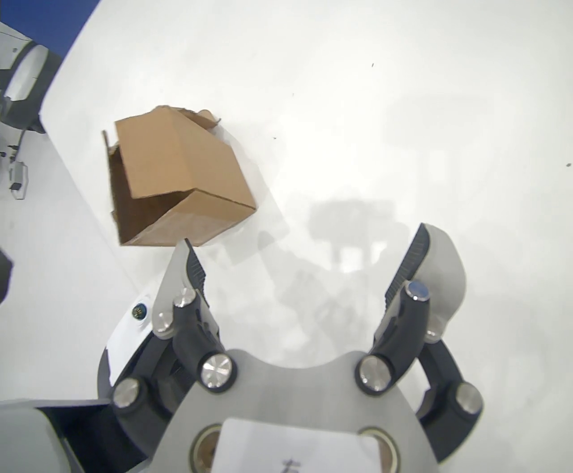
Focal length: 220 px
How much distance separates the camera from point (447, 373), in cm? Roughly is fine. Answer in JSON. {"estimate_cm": 7}
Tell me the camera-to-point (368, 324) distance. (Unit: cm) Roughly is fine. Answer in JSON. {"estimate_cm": 17}
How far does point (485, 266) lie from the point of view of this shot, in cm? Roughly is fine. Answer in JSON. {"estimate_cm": 15}
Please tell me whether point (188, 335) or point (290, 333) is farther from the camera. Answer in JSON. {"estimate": "point (290, 333)"}
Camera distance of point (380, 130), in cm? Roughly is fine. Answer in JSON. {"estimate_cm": 18}
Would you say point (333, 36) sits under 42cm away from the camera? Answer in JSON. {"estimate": true}
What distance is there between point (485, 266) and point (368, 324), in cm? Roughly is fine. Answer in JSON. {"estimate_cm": 9}
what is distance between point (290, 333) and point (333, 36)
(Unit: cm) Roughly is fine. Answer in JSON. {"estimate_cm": 29}
